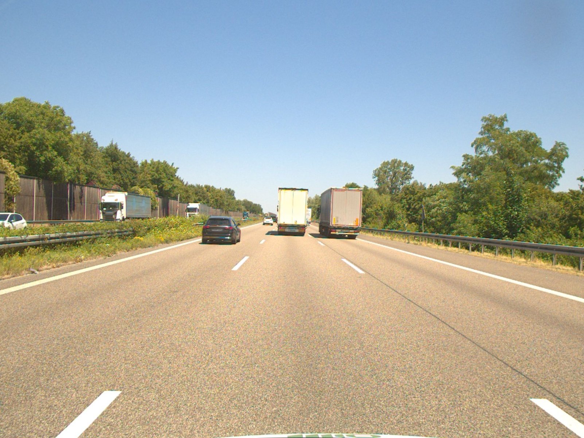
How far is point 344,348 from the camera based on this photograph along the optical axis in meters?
6.97

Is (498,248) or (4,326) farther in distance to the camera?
(498,248)

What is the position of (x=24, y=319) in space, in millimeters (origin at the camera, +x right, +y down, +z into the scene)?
(-3970, 1418, 8827)

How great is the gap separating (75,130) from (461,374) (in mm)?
74428

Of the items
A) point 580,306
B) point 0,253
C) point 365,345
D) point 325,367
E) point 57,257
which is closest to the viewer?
point 325,367

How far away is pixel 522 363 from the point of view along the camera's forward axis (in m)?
6.36

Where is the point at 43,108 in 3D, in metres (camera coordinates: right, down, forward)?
(-29.28, -12.46, 70.05)

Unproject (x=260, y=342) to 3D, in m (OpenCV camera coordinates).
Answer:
(-0.38, 1.43, 7.19)

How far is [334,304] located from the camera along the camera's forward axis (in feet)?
34.6

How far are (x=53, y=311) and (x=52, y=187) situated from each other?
66134 millimetres

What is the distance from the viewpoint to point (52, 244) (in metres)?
20.0

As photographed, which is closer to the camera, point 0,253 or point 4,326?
point 4,326

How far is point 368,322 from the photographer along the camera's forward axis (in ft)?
28.7

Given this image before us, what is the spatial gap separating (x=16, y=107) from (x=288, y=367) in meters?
70.4

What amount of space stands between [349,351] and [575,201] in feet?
96.9

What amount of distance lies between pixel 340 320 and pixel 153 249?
18.8m

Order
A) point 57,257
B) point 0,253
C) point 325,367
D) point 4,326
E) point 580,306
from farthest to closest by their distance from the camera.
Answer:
point 57,257 > point 0,253 > point 580,306 > point 4,326 > point 325,367

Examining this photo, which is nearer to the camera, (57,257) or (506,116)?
(57,257)

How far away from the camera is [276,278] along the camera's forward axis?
49.3ft

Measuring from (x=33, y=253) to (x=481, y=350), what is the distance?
14.6 meters

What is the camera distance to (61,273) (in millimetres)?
15430

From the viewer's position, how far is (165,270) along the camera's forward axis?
16852 mm

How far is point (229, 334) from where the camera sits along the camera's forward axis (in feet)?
25.7
